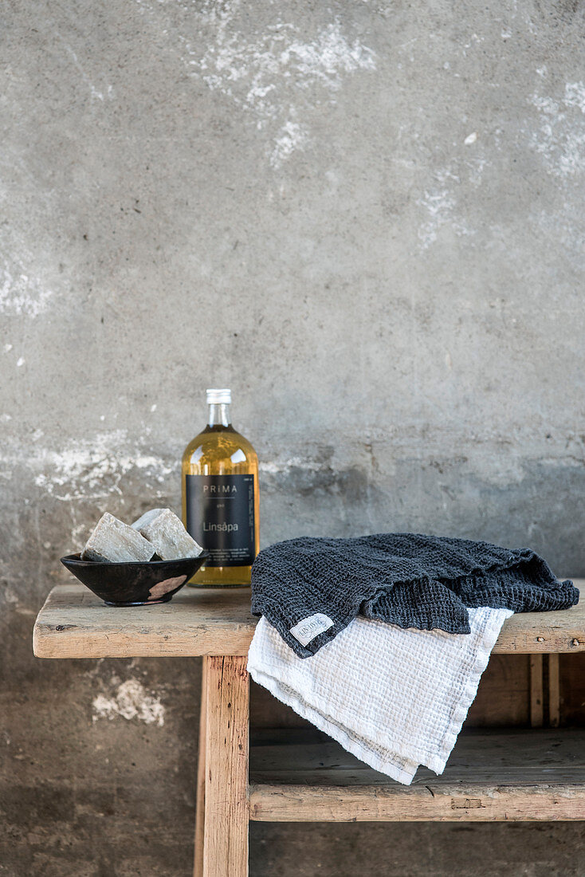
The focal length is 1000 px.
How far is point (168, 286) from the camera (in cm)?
169.1
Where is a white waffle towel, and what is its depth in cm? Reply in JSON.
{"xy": [382, 687], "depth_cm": 120.8}
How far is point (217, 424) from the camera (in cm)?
151.0
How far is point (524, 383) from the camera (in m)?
1.732
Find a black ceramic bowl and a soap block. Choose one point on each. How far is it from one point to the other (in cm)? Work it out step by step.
Black ceramic bowl: at (134, 579), depth ≈ 131.5 cm
Soap block: at (115, 542), depth ≈ 132.8 cm
Gap in the image plane ≈ 5.4 cm
Depth gap = 132.8 - 131.5 = 1.3 cm
Distance = √(gap in the image plane² + depth gap²) = √(5.4² + 1.3²) = 5.6 cm
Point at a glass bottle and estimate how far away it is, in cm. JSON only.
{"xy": [221, 497], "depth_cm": 145.0}
